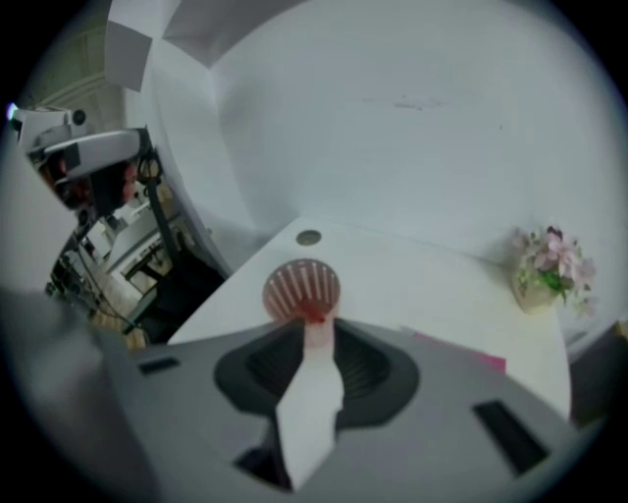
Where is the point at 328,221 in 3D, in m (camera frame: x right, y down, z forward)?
(0.034, -0.082, 0.439)

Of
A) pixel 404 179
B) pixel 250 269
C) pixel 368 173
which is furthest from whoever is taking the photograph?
pixel 250 269

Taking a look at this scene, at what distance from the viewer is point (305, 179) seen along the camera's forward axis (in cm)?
38.7

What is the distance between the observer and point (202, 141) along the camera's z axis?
0.36 meters

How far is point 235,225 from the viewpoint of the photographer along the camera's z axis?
589 mm

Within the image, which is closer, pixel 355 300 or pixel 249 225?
pixel 355 300

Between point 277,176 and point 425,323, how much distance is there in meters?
0.52

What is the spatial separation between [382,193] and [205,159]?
0.57 metres

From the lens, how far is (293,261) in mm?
189

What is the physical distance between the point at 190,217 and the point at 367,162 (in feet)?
2.33

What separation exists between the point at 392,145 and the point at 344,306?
31.7 centimetres

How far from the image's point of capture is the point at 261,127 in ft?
1.09

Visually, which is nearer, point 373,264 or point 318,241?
point 373,264

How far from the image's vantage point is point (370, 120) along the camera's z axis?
223 mm

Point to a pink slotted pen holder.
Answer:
[302,286]

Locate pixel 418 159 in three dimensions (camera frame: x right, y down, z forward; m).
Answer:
(0.195, -0.172, 0.226)

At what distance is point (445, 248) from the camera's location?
29.9cm

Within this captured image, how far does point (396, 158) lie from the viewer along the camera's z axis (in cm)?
24.7
